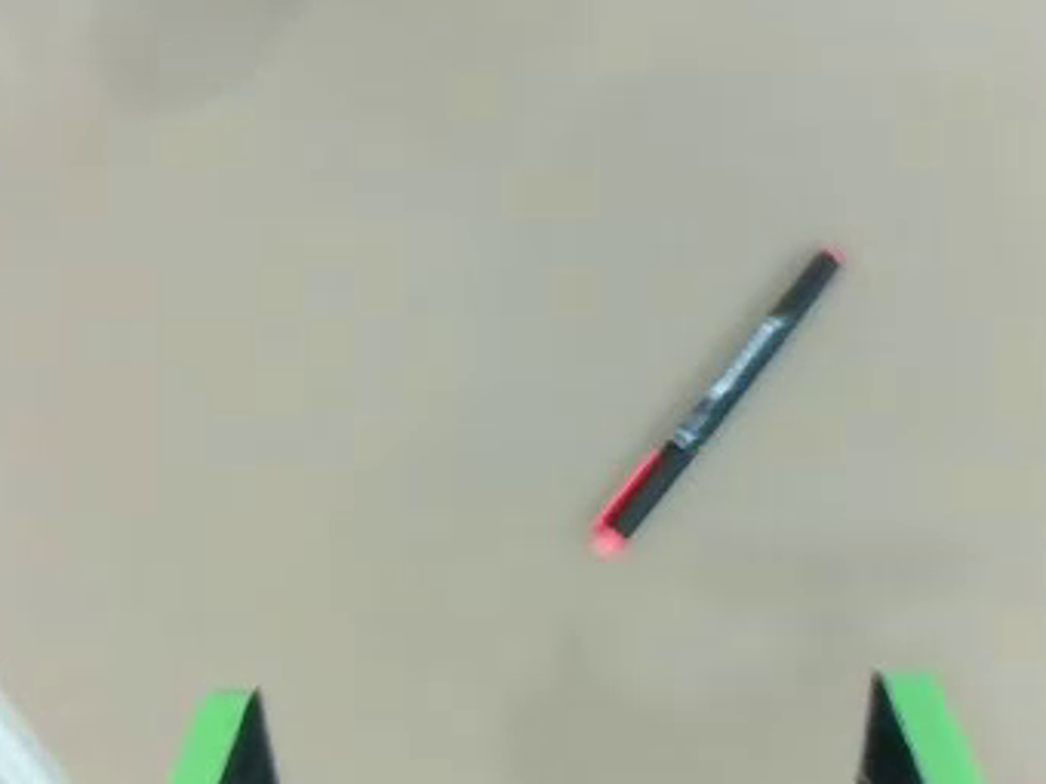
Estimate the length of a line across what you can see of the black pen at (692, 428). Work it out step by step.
Actual size ≈ 13.6 cm
Endpoints: (594, 549), (836, 254)
Size in the image = √((836 − 594)² + (549 − 254)²) = 382 px
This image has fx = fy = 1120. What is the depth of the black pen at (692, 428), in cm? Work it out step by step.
Depth = focal length × actual size ÷ size in the image = 1120 × 13.6 ÷ 382 = 39.9 cm
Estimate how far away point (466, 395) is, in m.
0.40
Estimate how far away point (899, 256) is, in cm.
40.0
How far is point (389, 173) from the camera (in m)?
0.40
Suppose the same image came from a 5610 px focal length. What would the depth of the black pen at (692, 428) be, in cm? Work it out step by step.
Depth = focal length × actual size ÷ size in the image = 5610 × 13.6 ÷ 382 = 199.7 cm
